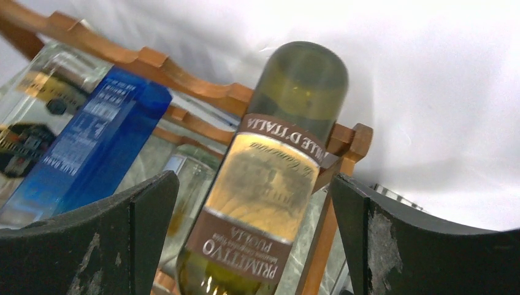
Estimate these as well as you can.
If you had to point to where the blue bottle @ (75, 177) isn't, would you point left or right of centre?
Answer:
right
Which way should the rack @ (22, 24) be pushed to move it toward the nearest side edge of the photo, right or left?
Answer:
left
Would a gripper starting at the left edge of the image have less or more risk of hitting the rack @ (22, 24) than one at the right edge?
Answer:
more
